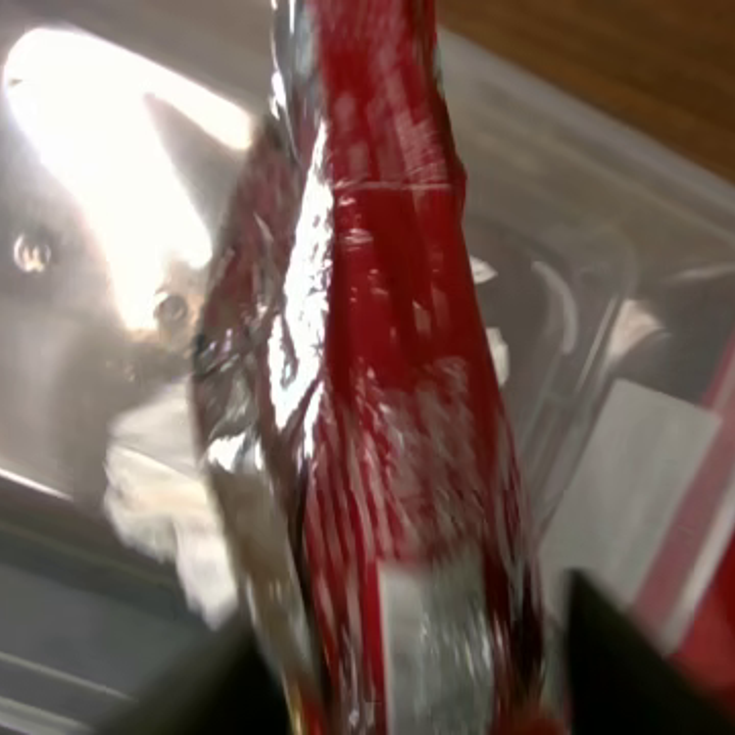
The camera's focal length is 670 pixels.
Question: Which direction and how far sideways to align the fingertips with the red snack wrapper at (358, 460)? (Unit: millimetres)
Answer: 8 left

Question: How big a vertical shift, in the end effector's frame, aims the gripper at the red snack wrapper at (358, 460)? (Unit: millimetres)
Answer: 30 up

